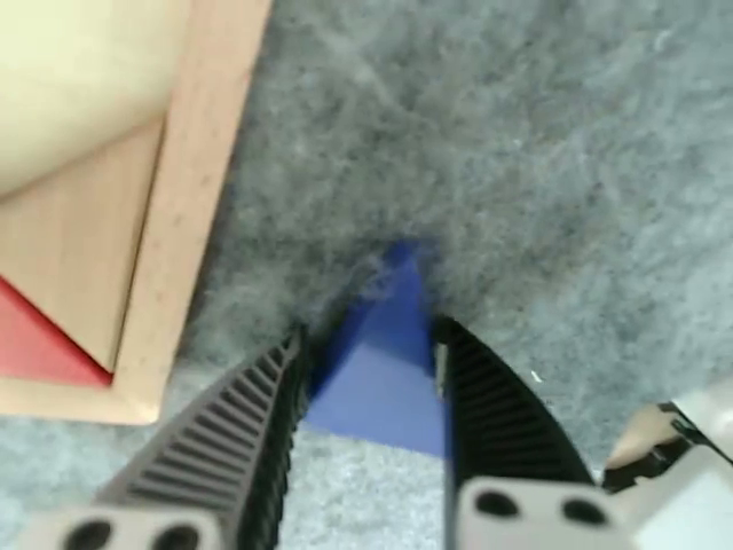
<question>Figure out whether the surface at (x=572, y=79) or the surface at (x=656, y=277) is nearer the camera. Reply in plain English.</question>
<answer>The surface at (x=572, y=79), it seems.</answer>
